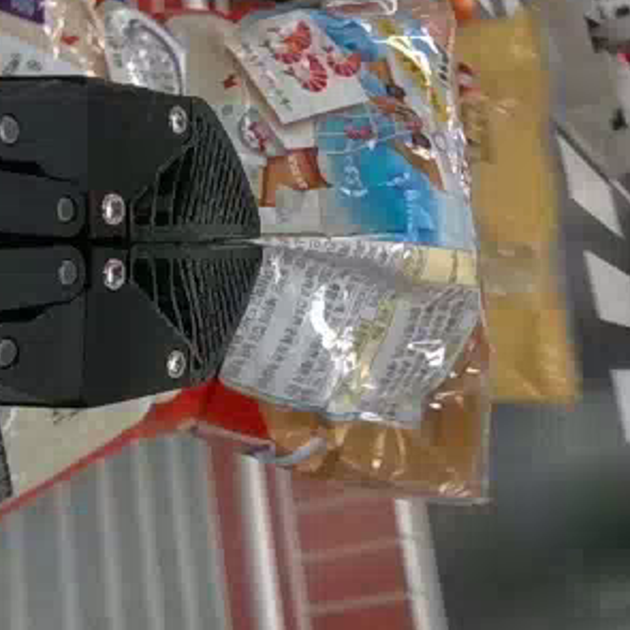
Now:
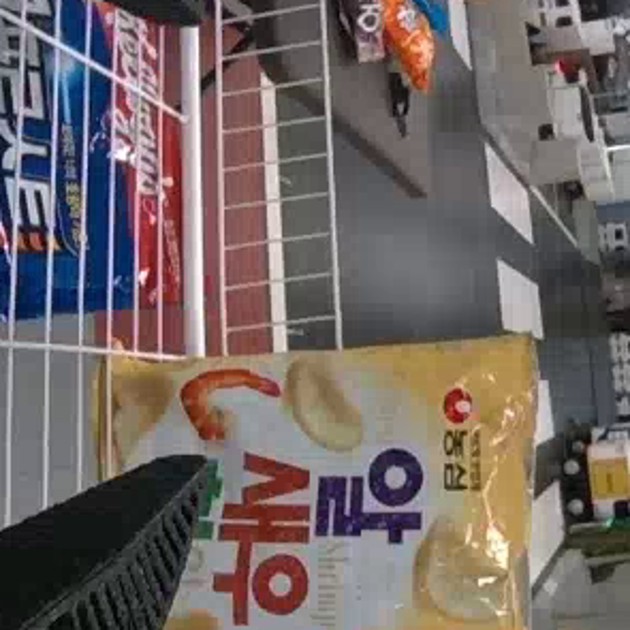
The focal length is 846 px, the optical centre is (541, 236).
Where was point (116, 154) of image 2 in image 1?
out of view
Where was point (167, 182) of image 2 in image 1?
out of view
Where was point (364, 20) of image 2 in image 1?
out of view
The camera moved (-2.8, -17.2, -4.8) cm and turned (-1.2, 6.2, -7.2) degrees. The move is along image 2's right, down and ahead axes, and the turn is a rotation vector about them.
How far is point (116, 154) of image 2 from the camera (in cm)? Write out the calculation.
In image 1: out of view, so can't triangulate
Depth by eye ≈ 50.9 cm
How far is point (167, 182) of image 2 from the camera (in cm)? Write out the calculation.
In image 1: out of view, so can't triangulate
Depth by eye ≈ 54.7 cm
